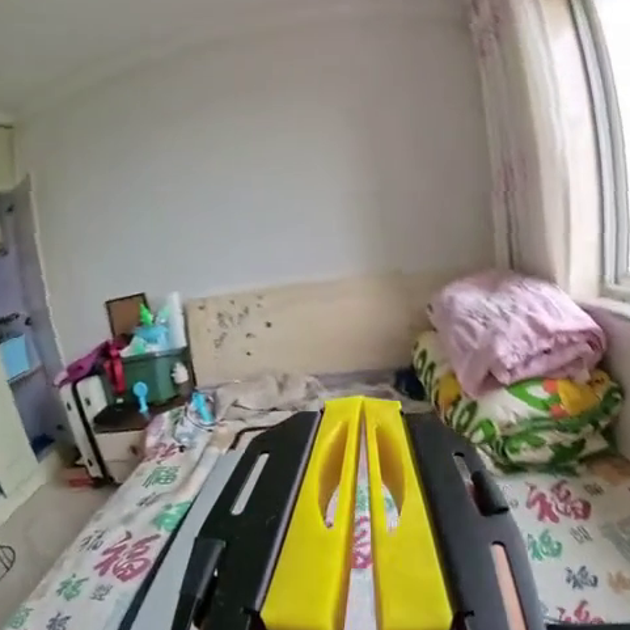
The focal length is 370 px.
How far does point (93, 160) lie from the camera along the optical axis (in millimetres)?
2693

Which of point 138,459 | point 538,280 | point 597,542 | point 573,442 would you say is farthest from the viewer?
point 138,459

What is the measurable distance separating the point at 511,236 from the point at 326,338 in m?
1.427

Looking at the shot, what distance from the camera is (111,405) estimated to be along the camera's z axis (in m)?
2.537

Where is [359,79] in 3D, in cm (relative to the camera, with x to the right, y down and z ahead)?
(26.4, -168.1, 241.0)

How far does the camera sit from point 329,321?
8.825 ft

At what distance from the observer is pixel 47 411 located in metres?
3.133

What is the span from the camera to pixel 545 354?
1248 mm

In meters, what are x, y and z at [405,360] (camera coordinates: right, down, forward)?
(0.663, 0.321, 2.657)

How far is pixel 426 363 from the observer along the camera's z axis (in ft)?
6.611

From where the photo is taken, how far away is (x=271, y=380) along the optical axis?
257.8cm

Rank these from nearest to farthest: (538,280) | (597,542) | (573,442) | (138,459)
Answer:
(597,542), (573,442), (538,280), (138,459)

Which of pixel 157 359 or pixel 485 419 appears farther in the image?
pixel 157 359

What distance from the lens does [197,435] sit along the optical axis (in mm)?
2060

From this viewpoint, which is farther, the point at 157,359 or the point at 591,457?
the point at 157,359

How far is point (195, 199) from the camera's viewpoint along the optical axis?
2.678 metres

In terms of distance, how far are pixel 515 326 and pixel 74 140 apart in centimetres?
347.8

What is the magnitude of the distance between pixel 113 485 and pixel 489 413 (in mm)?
2609

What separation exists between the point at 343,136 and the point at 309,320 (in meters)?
1.313

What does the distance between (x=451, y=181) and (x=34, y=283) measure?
138.09 inches

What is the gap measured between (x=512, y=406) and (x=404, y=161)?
1878 millimetres

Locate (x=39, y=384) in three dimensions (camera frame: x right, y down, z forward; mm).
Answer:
(-2718, 502, 3080)

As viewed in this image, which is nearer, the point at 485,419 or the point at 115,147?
the point at 485,419
